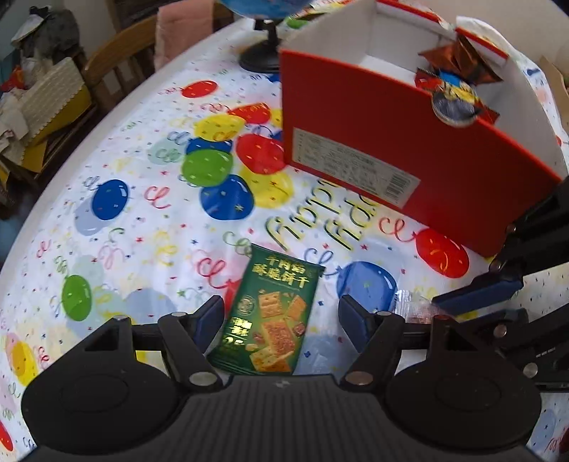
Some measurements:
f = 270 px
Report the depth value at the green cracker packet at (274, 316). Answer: Its depth is about 6.0 in.
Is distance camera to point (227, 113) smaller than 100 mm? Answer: no
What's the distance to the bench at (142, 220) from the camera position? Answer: It's roughly 8.0 in from the lens.
